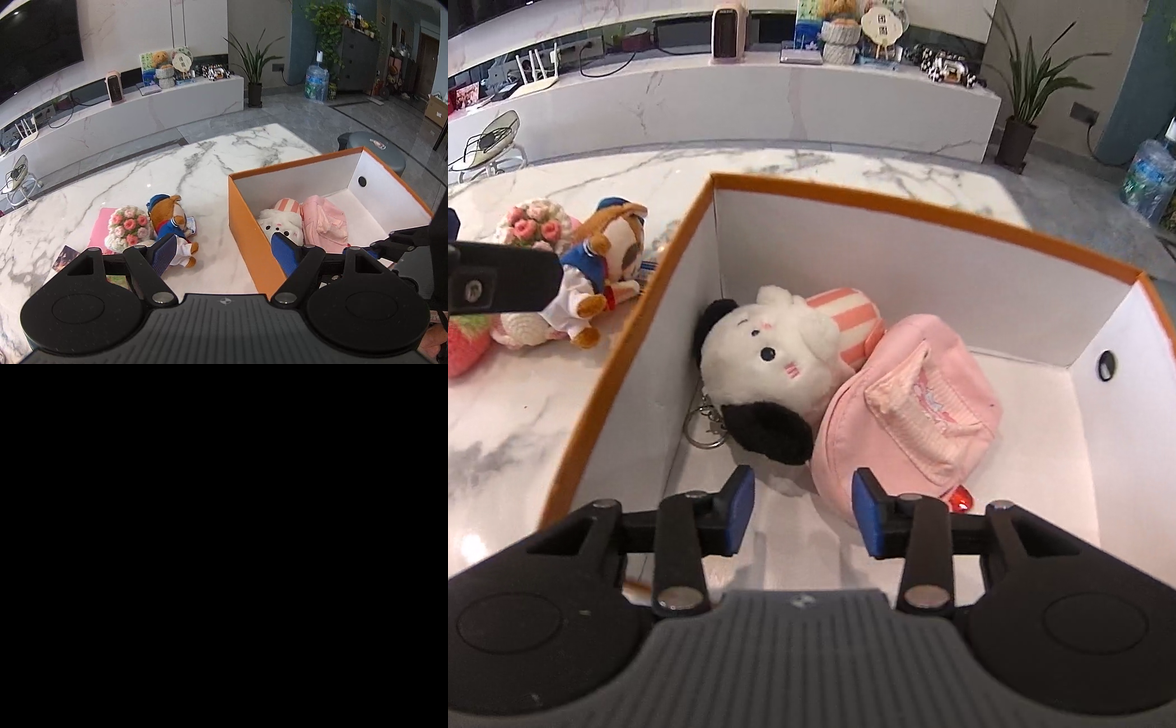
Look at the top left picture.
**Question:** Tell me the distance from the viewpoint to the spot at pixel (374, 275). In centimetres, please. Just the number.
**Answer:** 6.1

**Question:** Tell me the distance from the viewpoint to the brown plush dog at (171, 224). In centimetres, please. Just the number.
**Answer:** 29.0

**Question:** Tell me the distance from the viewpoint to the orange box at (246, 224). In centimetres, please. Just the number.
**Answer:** 25.8

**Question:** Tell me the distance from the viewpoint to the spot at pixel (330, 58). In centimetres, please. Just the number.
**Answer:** 184.6

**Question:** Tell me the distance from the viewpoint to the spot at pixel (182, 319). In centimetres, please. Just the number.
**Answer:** 5.0

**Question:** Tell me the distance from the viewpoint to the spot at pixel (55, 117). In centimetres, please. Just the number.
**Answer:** 116.0

